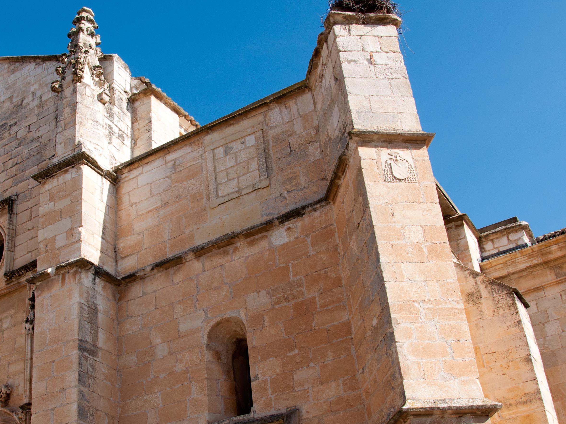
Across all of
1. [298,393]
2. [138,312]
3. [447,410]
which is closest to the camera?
[447,410]

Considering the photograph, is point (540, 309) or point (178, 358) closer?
point (178, 358)

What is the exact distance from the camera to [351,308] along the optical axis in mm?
8163

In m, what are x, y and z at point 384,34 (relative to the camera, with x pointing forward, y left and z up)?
(9.10, -1.13, 2.01)

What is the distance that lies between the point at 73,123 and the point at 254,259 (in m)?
3.47

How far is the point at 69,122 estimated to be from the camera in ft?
35.0

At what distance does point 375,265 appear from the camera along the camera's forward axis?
7.34 m

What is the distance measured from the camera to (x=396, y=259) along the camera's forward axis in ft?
23.9

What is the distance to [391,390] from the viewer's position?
6.83 meters

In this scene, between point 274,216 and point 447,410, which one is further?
point 274,216

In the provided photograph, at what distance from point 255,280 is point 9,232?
167 inches

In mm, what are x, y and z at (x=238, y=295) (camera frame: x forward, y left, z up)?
(9033, 521, -977)

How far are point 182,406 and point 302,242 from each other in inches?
90.3

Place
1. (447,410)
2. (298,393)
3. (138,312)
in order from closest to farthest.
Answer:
(447,410)
(298,393)
(138,312)

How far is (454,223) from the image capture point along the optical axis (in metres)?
11.8

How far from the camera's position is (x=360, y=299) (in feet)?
25.5

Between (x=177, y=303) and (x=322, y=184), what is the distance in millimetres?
2262

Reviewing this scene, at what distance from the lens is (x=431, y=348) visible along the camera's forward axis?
6805mm

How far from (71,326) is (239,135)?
332 centimetres

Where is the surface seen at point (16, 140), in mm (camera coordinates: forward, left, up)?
(12183, 4267, 1153)

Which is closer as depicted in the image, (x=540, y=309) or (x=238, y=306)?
(x=238, y=306)

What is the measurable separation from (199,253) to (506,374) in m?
3.72

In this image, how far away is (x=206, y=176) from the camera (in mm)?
10199
